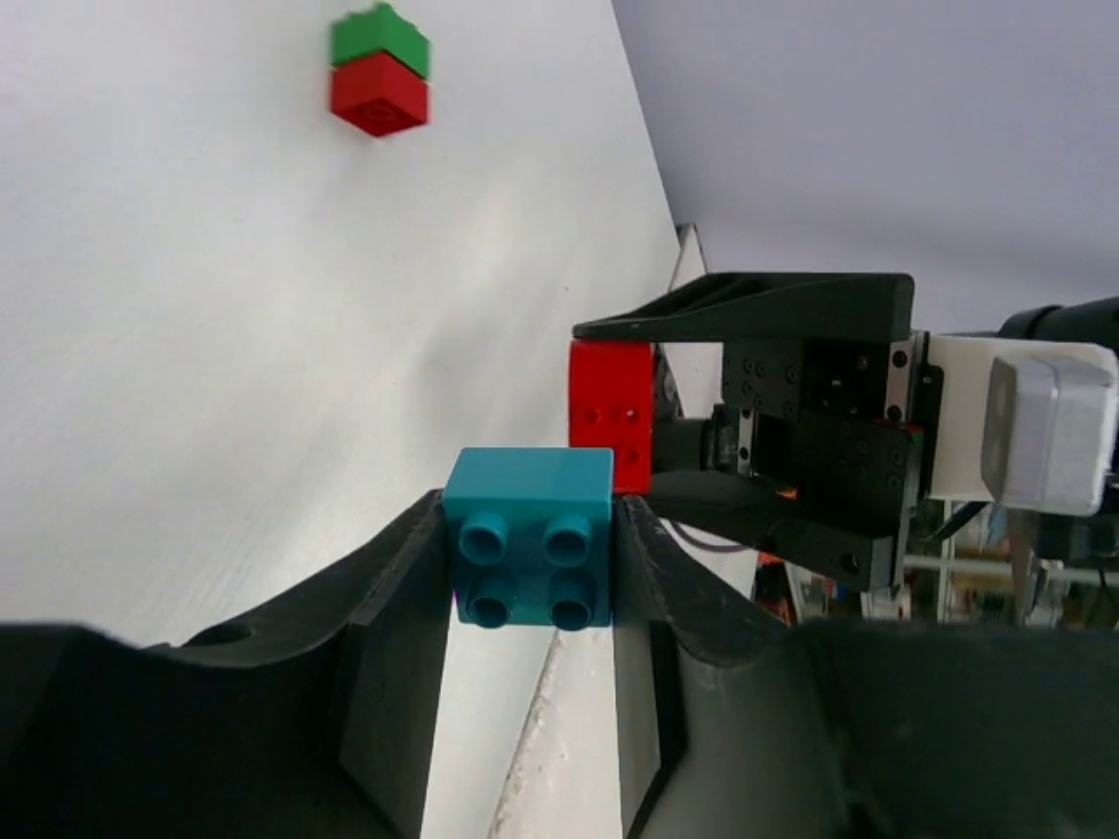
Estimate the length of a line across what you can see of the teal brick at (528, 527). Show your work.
Real size ≈ 3.5 cm
Edges: (528, 448), (528, 624)
Size in the image = 624 - 448 = 176 px
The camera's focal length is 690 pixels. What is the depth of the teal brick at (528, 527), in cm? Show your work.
Depth = focal length * real size / size in the image = 690 * 3.5 / 176 = 13.7 cm
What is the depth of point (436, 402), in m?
0.370
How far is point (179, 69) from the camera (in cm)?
23.7
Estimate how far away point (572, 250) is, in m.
0.514
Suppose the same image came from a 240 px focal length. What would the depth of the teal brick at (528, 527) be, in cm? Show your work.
Depth = focal length * real size / size in the image = 240 * 3.5 / 176 = 4.8 cm
